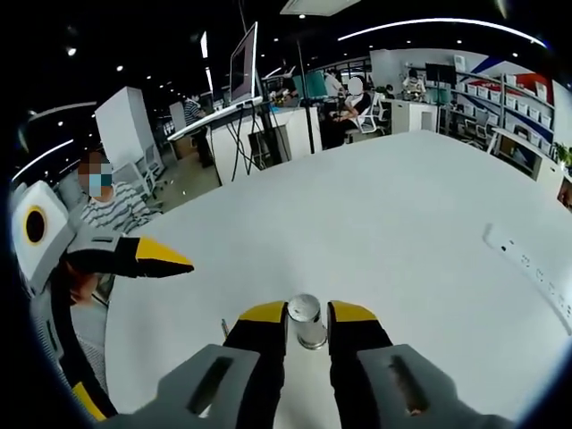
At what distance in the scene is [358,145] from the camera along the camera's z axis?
1.697 feet

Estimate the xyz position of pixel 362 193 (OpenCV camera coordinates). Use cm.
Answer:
(10.9, -4.3, 30.6)

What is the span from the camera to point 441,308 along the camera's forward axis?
0.423 ft

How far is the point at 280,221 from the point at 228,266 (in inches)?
3.98

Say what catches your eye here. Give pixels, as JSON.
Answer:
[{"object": "white power strip", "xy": [526, 259]}]

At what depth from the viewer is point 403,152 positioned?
44.6cm

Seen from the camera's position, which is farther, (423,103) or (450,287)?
(423,103)

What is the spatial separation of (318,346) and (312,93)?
1737mm

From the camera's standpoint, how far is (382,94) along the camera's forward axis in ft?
10.039

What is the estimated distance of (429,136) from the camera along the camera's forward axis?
1.908 feet

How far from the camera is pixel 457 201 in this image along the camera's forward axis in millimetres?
248

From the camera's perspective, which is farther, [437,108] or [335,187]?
[437,108]

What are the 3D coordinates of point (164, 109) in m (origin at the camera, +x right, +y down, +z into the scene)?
(-3.070, -2.511, 2.991)

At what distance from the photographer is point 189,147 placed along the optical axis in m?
3.690

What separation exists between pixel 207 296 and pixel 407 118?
11.135 feet

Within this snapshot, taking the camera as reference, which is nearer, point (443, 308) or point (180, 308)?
point (443, 308)

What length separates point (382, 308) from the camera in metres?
0.149

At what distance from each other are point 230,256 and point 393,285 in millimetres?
200
